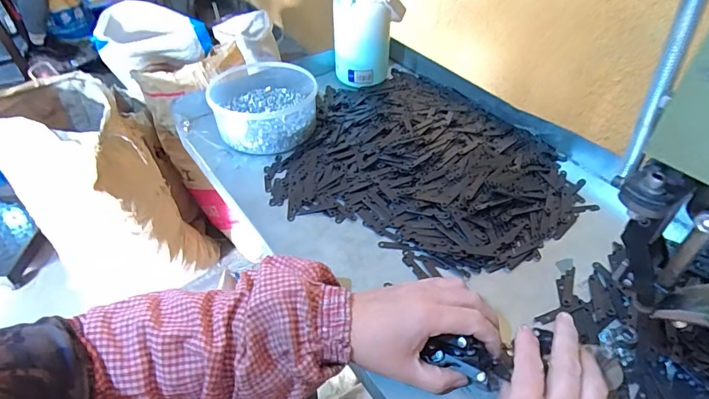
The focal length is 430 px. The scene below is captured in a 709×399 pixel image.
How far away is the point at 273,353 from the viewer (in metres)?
0.342

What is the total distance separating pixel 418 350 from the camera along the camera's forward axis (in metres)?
0.341

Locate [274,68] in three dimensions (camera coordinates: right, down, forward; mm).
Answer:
(-121, -199, 654)

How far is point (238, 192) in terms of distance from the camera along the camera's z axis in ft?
1.757

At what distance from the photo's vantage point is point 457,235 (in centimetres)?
46.4

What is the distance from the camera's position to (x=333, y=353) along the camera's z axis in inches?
13.50

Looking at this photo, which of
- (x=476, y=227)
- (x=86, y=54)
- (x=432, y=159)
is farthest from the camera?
(x=86, y=54)

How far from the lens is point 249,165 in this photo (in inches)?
22.84

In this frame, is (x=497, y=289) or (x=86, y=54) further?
(x=86, y=54)

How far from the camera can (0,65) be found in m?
2.262

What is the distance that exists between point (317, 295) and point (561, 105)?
1.235 metres

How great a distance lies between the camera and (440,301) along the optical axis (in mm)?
344

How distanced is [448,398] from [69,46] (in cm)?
262.1

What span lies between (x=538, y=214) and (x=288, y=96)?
1.279 ft

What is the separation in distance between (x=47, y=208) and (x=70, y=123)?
260mm

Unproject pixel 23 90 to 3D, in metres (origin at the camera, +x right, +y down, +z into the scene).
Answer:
(-0.810, -0.268, 1.069)

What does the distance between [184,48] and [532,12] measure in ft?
3.597

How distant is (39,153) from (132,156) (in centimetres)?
18.7

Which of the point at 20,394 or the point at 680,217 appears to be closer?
the point at 20,394

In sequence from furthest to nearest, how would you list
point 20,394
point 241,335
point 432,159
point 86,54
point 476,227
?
point 86,54, point 432,159, point 476,227, point 241,335, point 20,394

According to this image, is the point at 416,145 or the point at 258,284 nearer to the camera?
the point at 258,284

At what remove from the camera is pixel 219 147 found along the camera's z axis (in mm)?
604

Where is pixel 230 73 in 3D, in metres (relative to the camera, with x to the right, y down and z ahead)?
(-0.188, -0.192, 0.656)
